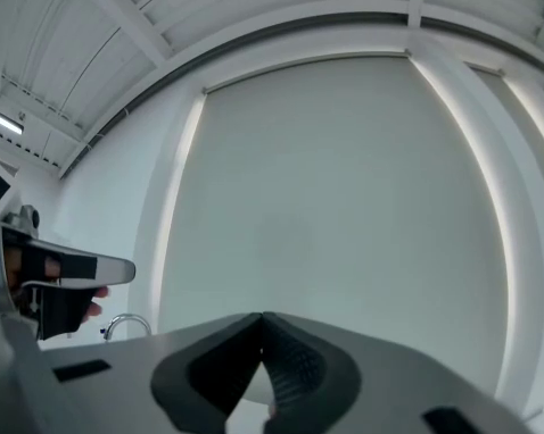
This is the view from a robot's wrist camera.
**Please tell me the depth of pixel column 146, row 301 as seen from the camera.
A. 50 in
B. 23 in**
B. 23 in

**Please tell me the depth of pixel column 192, row 77 as seen from the camera.
A. 21 in
B. 39 in
C. 12 in**
B. 39 in

**Please tell me the depth of pixel column 352, row 297 as seen from the camera.
A. 12 in
B. 18 in**
B. 18 in

**Please tell me the depth of pixel column 306, row 164 as seen from the camera.
A. 26 in
B. 57 in
C. 39 in
D. 84 in**
A. 26 in

**Please tell me the depth of pixel column 158, row 186 as seen from the camera.
A. 29 in
B. 45 in**
A. 29 in

**Please tell me the depth of pixel column 136, row 233 as seen from the camera.
A. 52 in
B. 24 in**
B. 24 in

